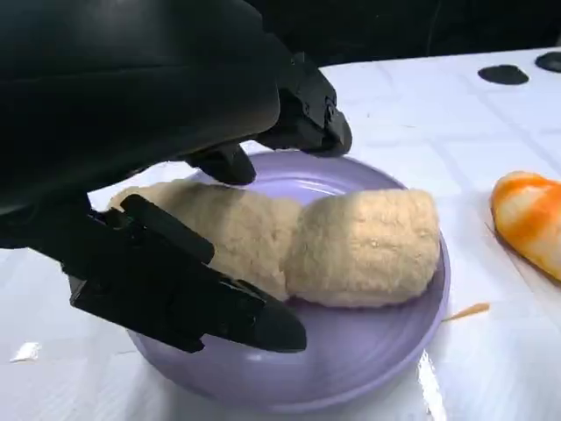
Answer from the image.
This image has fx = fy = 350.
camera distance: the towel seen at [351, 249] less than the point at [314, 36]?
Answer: yes
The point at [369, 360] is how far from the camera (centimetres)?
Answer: approx. 18.4 centimetres
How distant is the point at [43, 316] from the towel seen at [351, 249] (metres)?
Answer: approx. 0.201 metres
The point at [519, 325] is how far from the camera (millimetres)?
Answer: approx. 200 millimetres
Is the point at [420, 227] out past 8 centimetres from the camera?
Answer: yes
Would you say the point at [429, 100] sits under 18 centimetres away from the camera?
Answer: no
